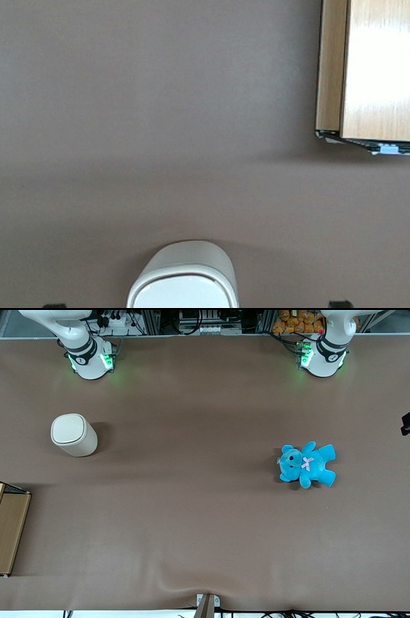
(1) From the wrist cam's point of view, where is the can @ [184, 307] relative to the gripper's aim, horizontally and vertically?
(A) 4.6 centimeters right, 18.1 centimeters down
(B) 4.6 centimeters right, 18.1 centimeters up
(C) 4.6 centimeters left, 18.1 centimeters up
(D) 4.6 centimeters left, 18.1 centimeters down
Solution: D
